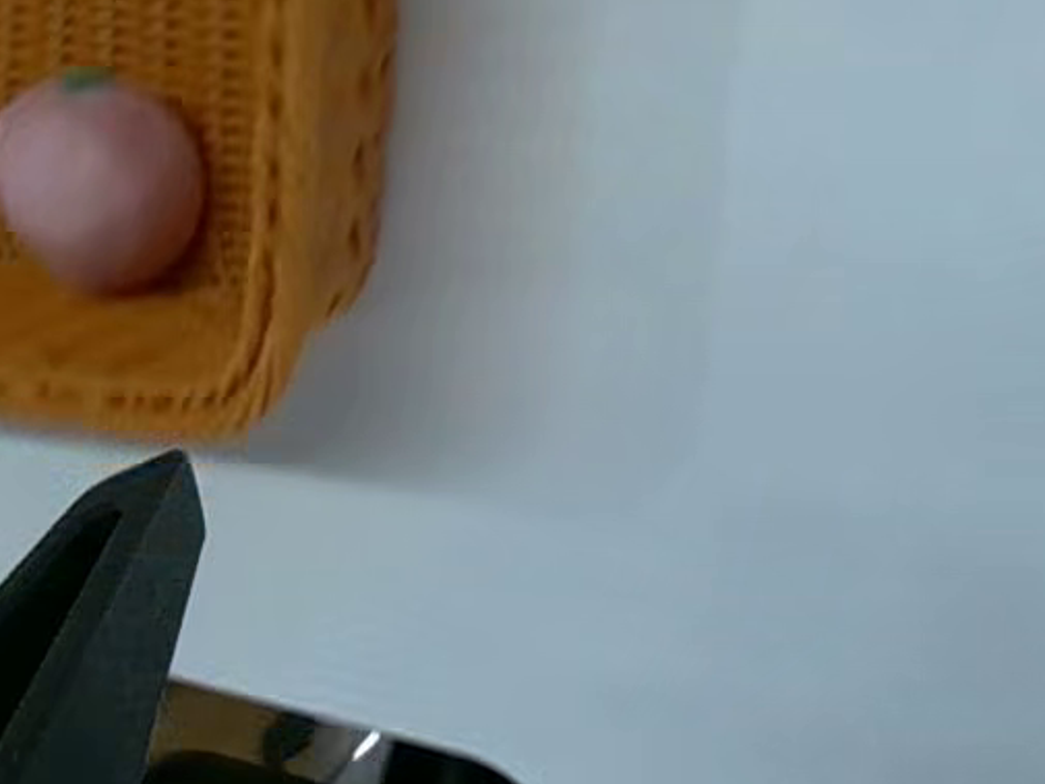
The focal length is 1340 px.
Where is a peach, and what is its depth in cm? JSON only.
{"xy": [98, 185], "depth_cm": 42.1}
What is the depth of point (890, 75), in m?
0.376
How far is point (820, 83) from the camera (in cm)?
38.4
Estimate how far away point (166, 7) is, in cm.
46.0
